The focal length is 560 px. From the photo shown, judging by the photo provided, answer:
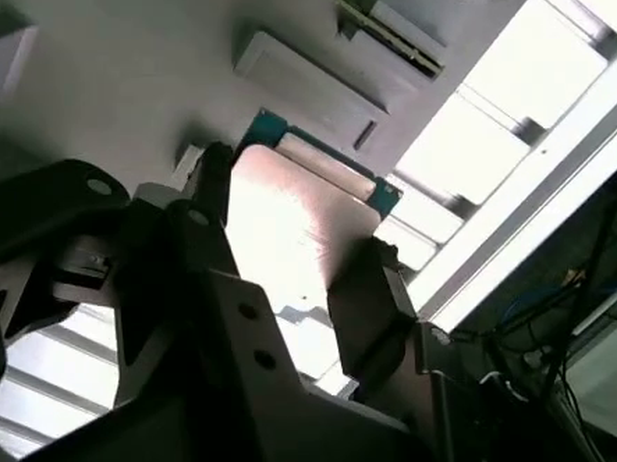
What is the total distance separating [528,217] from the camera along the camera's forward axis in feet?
0.828

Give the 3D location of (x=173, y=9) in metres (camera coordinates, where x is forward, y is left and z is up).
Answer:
(0.193, 0.047, 0.078)

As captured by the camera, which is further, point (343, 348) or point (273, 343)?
point (343, 348)

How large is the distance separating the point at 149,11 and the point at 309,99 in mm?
64

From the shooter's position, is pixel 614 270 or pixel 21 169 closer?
pixel 21 169

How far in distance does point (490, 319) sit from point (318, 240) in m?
1.281

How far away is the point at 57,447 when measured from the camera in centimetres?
6.0

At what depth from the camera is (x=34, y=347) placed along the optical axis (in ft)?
0.878

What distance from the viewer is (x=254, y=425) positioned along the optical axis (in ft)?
0.215

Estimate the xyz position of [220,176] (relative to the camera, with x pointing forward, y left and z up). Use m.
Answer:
(0.133, 0.021, 0.013)

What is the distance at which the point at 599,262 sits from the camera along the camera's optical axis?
1245 mm

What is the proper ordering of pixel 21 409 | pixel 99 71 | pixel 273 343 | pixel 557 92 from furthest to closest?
pixel 21 409 > pixel 557 92 > pixel 99 71 > pixel 273 343

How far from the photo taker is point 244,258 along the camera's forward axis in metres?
0.149

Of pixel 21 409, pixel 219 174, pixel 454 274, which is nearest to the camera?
pixel 219 174

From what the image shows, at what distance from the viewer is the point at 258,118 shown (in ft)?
0.445

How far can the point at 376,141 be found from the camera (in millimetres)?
220

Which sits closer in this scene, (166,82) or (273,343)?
(273,343)

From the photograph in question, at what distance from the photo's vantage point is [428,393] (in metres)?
0.097

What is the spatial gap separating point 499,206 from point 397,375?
0.502 feet

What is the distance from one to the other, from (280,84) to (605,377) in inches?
51.58

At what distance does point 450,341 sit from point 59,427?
26.0 cm

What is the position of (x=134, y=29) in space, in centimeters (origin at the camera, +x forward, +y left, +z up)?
(19.5, 6.2, 7.2)

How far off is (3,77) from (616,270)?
131.3cm
